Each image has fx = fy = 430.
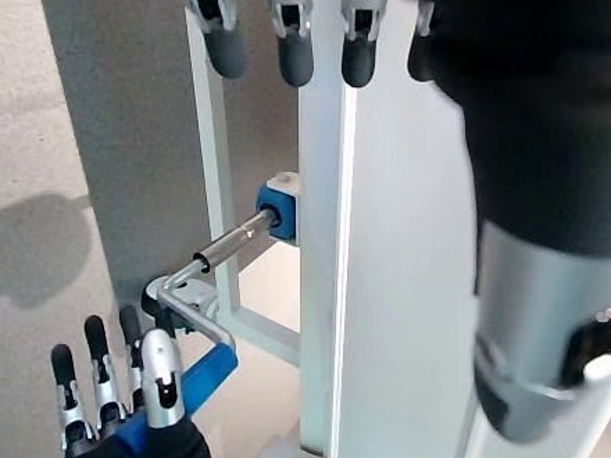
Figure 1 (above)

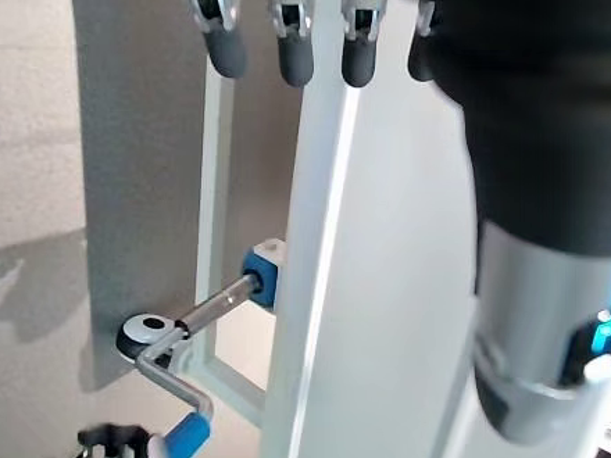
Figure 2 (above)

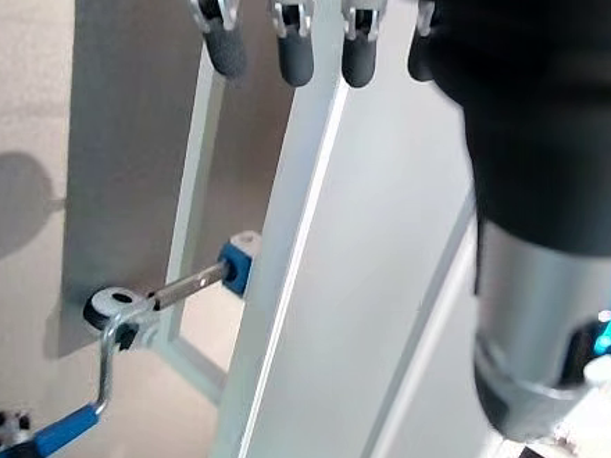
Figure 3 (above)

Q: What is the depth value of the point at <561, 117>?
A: 5.4 cm
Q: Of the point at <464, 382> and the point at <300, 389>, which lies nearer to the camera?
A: the point at <464, 382>
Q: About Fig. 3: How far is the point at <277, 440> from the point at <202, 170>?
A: 46.7 cm
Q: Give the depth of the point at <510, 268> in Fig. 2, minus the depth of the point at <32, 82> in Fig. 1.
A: -52.6 cm
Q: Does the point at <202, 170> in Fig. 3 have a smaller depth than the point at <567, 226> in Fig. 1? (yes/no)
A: no
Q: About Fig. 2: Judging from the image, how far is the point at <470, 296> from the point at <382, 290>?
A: 6.4 cm
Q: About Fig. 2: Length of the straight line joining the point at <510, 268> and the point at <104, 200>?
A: 75.4 cm
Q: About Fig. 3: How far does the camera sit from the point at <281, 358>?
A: 42.3 cm
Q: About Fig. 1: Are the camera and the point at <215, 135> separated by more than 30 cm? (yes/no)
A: yes
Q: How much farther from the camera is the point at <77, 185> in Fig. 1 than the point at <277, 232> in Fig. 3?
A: 27.1 cm
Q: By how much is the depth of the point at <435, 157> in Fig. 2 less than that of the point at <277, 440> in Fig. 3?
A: 17.5 cm
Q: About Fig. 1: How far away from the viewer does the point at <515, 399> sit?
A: 8.5 cm
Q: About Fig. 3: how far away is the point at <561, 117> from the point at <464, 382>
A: 30.0 cm
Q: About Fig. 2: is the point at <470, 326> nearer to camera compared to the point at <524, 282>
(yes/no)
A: no
